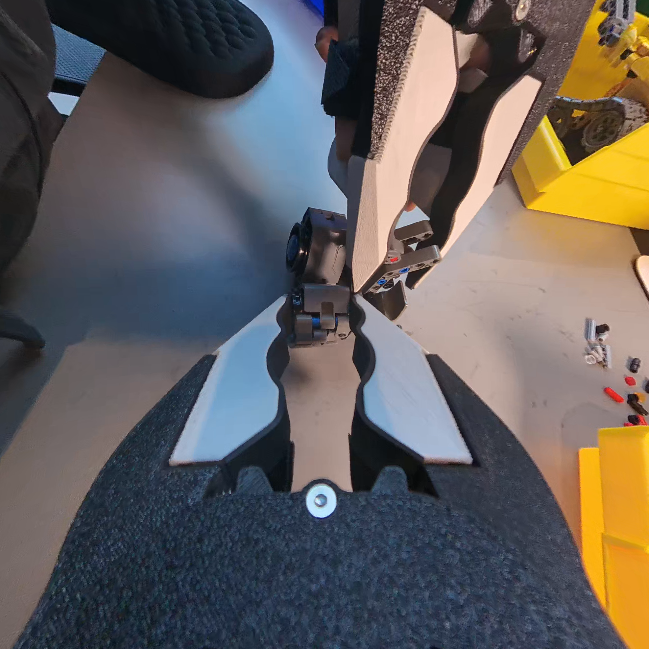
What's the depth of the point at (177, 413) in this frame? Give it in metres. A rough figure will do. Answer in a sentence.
Seen from the camera, the point at (177, 413) lies at a depth of 0.07 m.

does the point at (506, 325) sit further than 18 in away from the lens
No.

